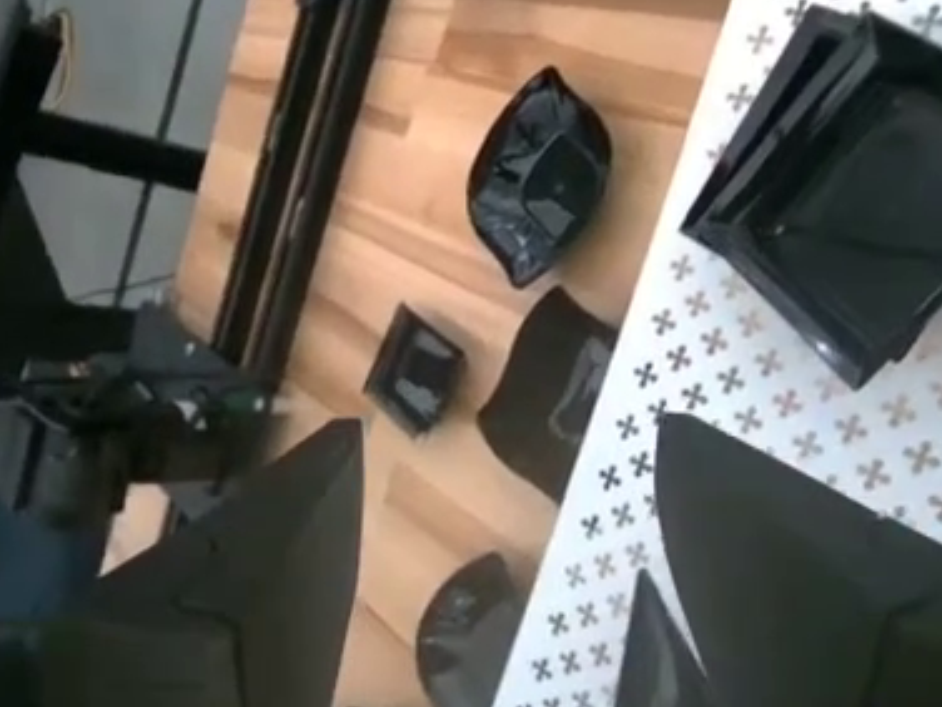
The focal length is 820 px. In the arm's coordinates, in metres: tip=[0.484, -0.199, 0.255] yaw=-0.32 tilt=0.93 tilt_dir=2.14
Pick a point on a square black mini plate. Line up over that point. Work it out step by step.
Square black mini plate: pixel (414, 372)
Going straight down, the gripper lands at: (854, 451)
Gap right in the picture ~ -0.275 m
Gap up in the picture ~ 0.046 m
Picture right, in the arm's axes = (cos(yaw), sin(yaw)) = (cos(-0.32), sin(-0.32)) = (0.949, -0.315)
Picture up, in the arm's axes = (-sin(yaw), cos(yaw)) = (0.315, 0.949)
Move = gap right * picture right + gap up * picture up = -0.275 * (0.949, -0.315) + 0.046 * (0.315, 0.949) = (-0.246, 0.130) m
New position = tip + move = (0.484, -0.199) + (-0.246, 0.130) = (0.238, -0.069) m
Length of the move = sqrt((-0.246)**2 + 0.130**2) = 0.278 m
Lined up before the move (within 0.02 m)? 0.278 >= 0.02, so no
